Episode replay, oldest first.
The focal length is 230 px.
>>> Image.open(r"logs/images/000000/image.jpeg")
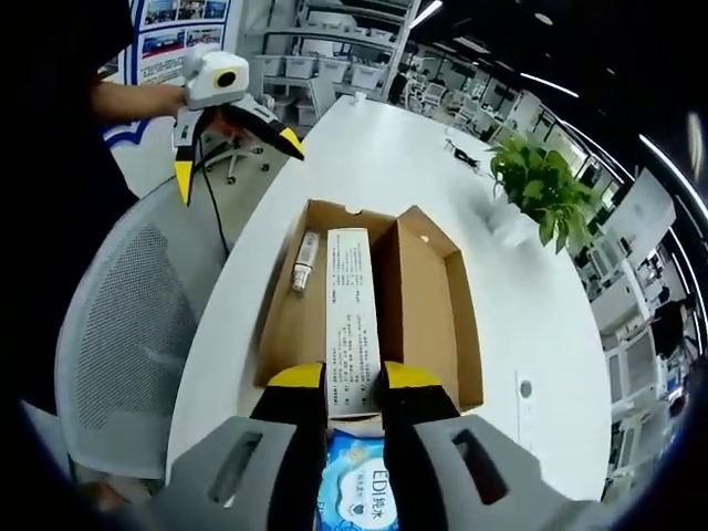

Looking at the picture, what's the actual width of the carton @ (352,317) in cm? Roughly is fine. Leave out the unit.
3
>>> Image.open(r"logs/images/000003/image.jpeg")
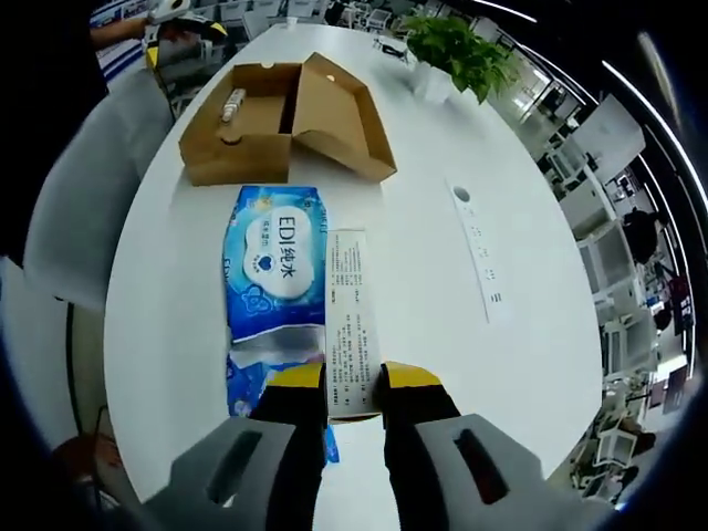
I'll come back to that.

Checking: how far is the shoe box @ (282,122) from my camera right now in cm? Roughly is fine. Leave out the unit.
38
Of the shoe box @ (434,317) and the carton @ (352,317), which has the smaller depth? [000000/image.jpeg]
carton
